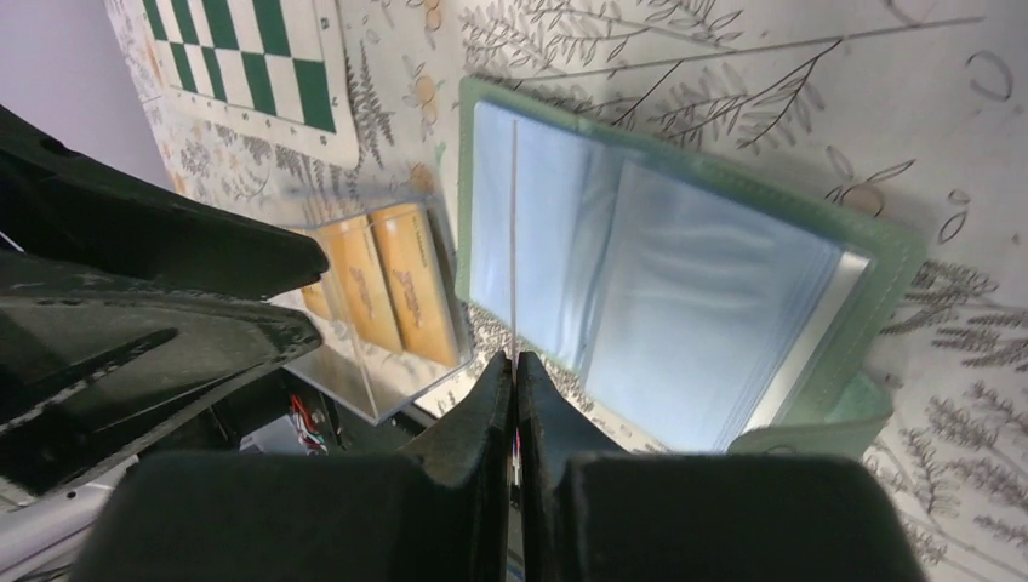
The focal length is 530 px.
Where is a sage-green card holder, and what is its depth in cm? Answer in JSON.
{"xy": [701, 285], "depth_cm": 16.6}
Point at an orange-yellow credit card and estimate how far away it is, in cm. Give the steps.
Pixel: (405, 245)
Opposite edges: (395, 207), (435, 361)
Apparent span = sqrt((435 - 395)^2 + (361 - 207)^2) = 159 px
Real span: about 8.2 cm
Depth = focal length * real span / apparent span = 530 * 8.2 / 159 = 27.3 cm
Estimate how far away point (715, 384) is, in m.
0.168
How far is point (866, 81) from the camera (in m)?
0.118
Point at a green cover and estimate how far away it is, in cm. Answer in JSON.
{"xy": [883, 241], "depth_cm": 12.8}
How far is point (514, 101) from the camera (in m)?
0.194
